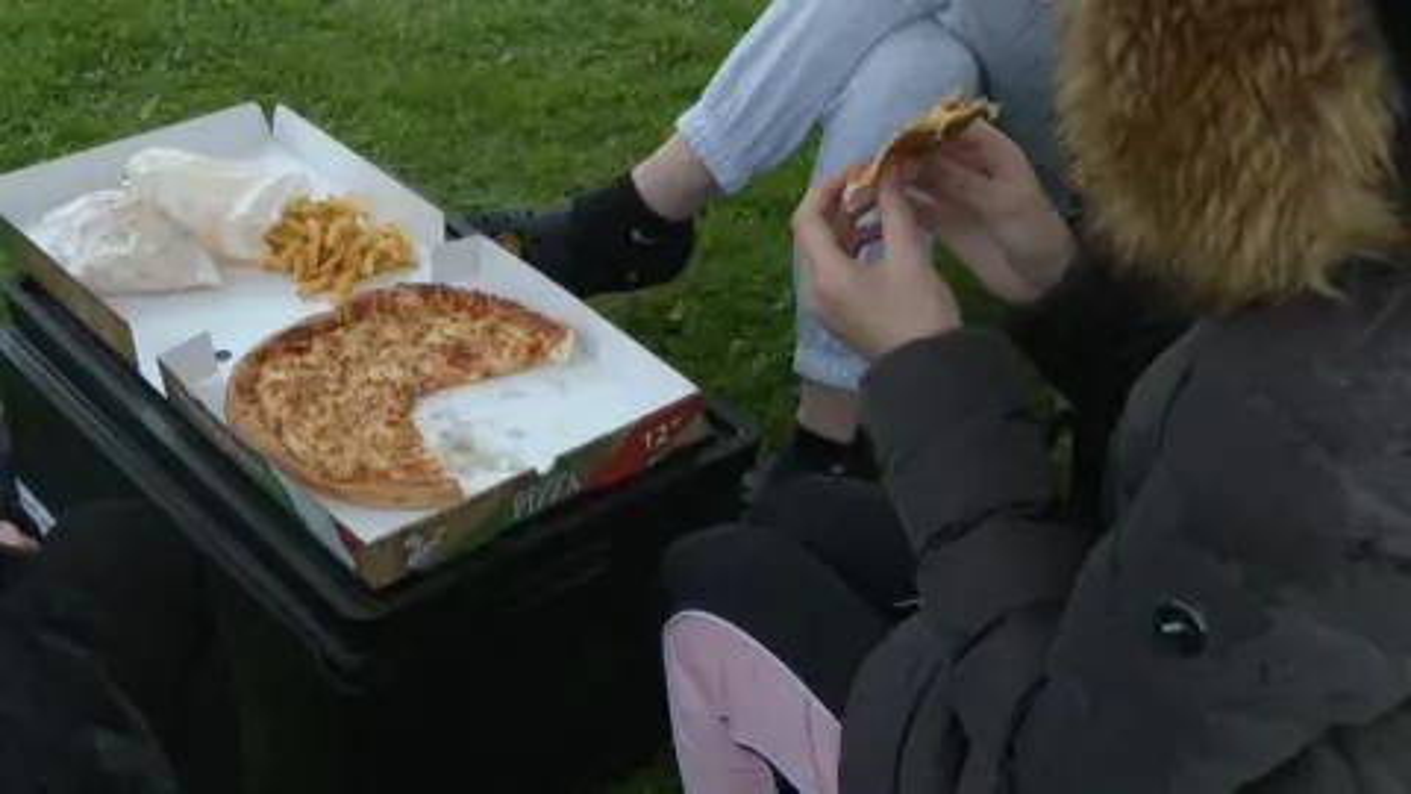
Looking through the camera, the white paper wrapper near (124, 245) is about 259 centimeters away.
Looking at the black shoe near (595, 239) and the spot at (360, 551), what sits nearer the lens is the spot at (360, 551).
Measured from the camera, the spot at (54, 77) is 366 centimeters away.
